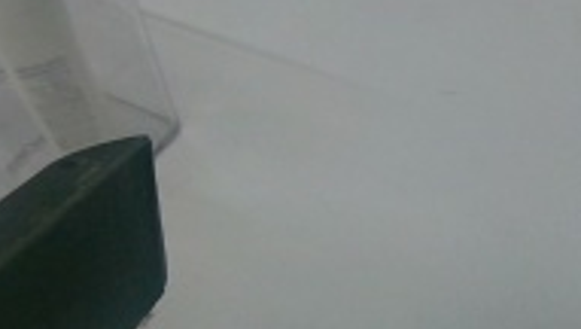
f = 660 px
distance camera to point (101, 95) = 21 centimeters.
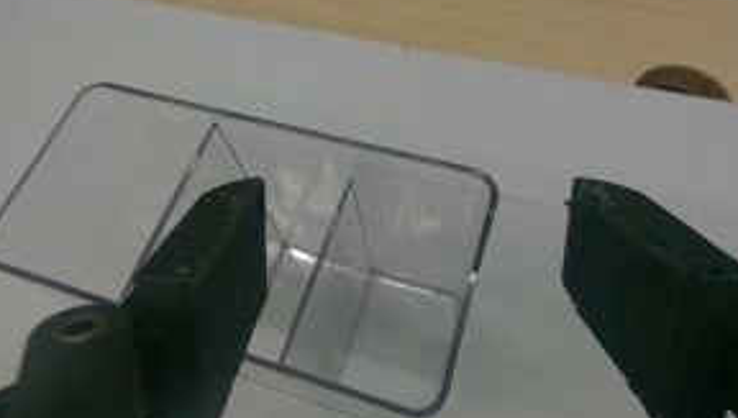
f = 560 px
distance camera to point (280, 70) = 30 centimeters.
